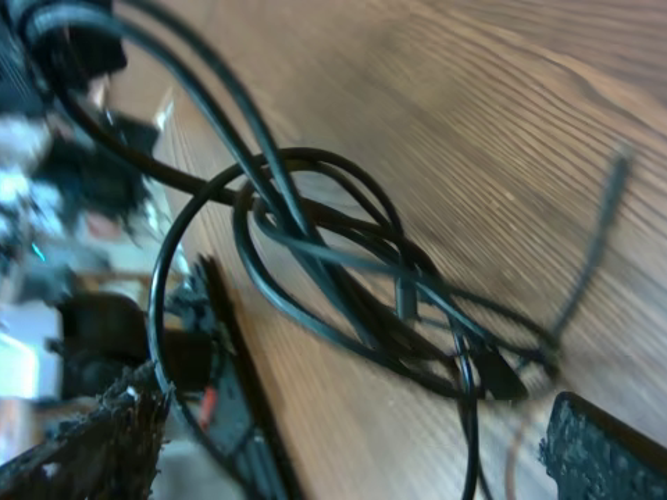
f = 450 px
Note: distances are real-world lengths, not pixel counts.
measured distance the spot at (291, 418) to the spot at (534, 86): 12.8 in
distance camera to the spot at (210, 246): 23.7 in
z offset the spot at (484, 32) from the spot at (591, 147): 2.9 in
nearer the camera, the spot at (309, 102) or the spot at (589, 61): the spot at (589, 61)
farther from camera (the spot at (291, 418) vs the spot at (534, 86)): the spot at (291, 418)
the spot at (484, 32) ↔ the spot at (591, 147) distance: 5.0 in
